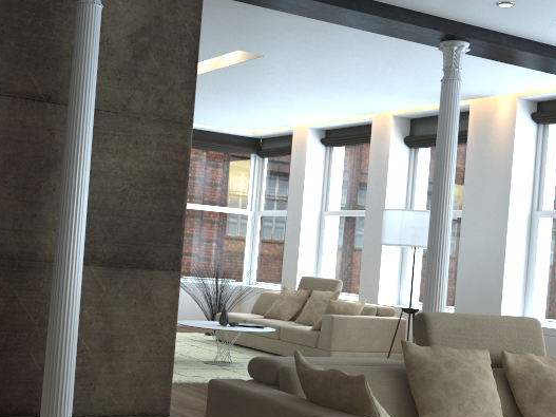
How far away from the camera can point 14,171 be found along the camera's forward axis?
18.8 ft

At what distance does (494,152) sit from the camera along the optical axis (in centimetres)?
1011

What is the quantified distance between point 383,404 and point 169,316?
251 cm

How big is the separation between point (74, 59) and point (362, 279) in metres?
6.80

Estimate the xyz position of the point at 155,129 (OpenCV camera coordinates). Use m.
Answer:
(-0.82, -0.53, 6.25)

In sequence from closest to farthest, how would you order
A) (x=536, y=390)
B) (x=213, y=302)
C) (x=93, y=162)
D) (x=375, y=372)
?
1. (x=375, y=372)
2. (x=536, y=390)
3. (x=93, y=162)
4. (x=213, y=302)

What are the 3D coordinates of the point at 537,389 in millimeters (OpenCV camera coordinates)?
(1229, 857, 4479)

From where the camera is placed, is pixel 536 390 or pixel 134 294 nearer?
pixel 536 390

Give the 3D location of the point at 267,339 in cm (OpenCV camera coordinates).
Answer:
(-12, 152, 1083)

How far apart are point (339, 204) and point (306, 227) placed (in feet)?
1.87

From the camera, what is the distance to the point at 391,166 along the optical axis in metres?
11.6

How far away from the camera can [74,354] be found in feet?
18.5

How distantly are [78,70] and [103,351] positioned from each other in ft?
5.95

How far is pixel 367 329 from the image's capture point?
1002 centimetres

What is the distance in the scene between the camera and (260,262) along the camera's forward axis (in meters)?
14.6

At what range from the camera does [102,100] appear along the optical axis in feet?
19.8

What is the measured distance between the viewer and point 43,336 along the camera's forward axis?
5.83 meters

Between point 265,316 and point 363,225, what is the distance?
1.96m

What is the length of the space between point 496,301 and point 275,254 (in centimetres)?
497

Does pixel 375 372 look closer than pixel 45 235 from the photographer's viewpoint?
Yes

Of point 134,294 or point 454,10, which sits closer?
point 134,294

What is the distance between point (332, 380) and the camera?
3484 millimetres

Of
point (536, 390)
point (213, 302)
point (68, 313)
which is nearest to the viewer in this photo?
point (536, 390)
